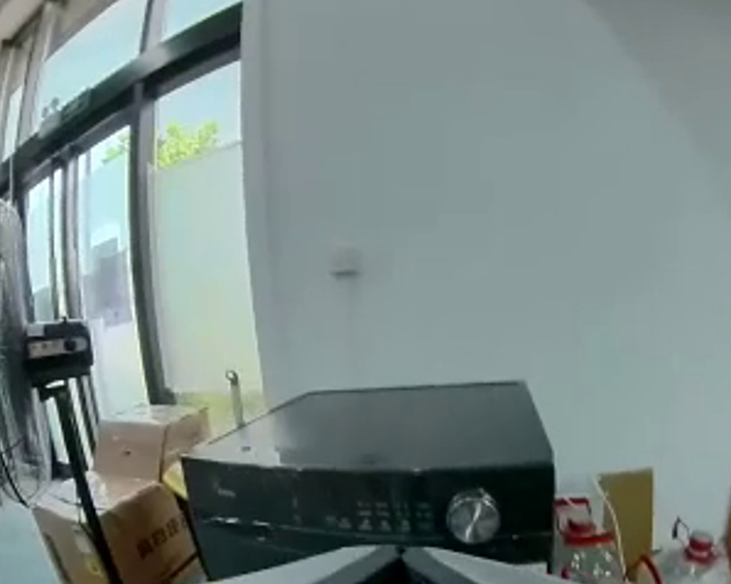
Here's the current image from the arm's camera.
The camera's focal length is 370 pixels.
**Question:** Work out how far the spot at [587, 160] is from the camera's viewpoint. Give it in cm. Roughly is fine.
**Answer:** 103 centimetres

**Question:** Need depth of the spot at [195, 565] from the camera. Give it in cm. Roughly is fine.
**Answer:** 129 centimetres

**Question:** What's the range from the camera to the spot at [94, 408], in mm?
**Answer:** 2185 millimetres

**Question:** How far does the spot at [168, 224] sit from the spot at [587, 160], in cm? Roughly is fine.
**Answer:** 198 centimetres

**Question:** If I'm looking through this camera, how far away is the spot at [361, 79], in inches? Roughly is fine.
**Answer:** 50 inches

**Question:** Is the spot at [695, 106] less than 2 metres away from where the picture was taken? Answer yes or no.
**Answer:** yes

